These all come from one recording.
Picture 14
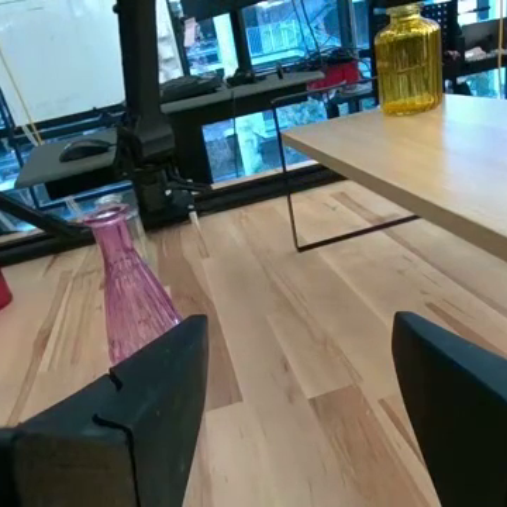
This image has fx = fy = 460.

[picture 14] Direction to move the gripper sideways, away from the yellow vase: left.
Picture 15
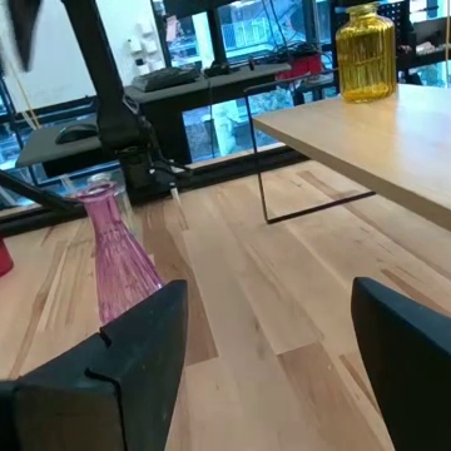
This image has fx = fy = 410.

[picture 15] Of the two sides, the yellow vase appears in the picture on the right.
